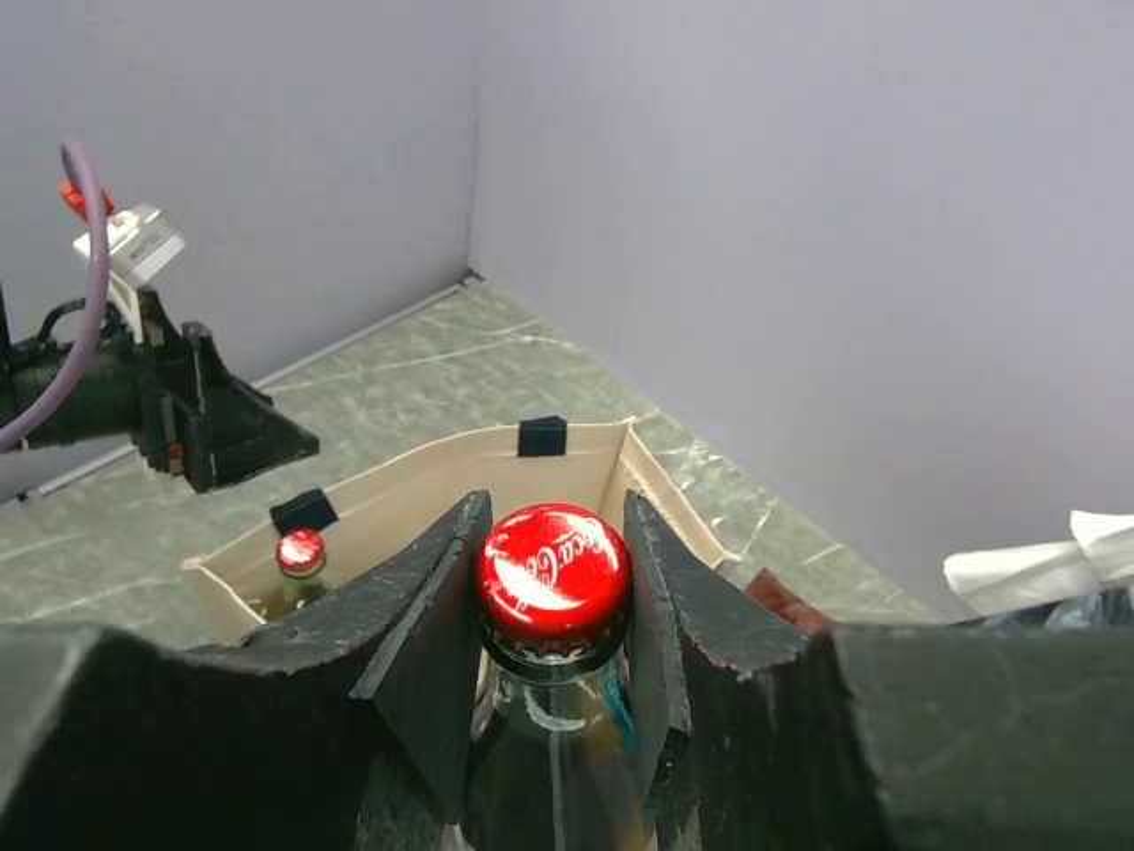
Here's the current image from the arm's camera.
If one arm comes in from the left edge of the photo and another from the right, which arm is nearer to the red Coca-Cola cap at pixel (302, 550), right or left? Left.
To tow the red Coca-Cola cap at pixel (302, 550) closer to the centre of the photo, which side of it should the rope be tied to, left or right? Right.
Which of the red-capped bottle at pixel (569, 610) or the red Coca-Cola cap at pixel (302, 550) would a ball rolled straight from the camera at constant speed take longer to hit, if aimed at each in turn? The red Coca-Cola cap.
When painting this scene from back to front, would the red Coca-Cola cap at pixel (302, 550) be painted after the red-capped bottle at pixel (569, 610)? No.
